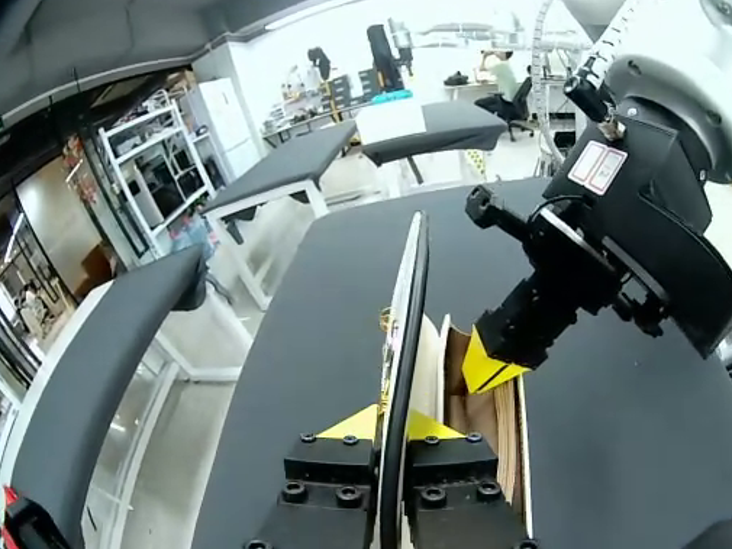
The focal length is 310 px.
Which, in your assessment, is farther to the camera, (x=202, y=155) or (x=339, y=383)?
(x=202, y=155)

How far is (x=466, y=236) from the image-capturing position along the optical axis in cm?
55.2

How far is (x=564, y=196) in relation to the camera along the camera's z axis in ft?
0.395

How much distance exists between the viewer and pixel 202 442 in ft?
3.910

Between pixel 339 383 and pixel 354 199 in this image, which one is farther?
pixel 354 199

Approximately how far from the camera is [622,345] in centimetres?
27.3

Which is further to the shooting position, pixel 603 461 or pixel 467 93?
pixel 467 93

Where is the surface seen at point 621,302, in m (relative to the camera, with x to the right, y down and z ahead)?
(0.167, 0.014, 0.150)

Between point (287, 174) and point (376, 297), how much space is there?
3.688 feet

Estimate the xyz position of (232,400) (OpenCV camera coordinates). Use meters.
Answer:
(-0.201, 0.181, 0.397)

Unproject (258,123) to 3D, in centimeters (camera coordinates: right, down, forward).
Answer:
(-186.2, -260.0, 459.8)

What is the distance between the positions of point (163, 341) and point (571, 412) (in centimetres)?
170.3

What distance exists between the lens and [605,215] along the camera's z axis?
0.096m

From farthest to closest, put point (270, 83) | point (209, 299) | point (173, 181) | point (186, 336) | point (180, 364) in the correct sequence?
point (270, 83) → point (173, 181) → point (186, 336) → point (180, 364) → point (209, 299)

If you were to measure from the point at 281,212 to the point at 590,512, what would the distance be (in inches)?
137.48

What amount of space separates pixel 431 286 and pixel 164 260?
107.7 centimetres

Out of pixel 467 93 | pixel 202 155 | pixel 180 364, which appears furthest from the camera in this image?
pixel 467 93

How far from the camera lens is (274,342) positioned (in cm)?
47.3

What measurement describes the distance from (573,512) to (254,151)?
536.2 centimetres

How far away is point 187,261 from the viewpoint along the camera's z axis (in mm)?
944

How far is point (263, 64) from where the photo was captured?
14.230 ft

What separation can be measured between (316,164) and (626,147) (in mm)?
1419

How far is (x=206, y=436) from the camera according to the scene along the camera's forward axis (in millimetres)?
1216
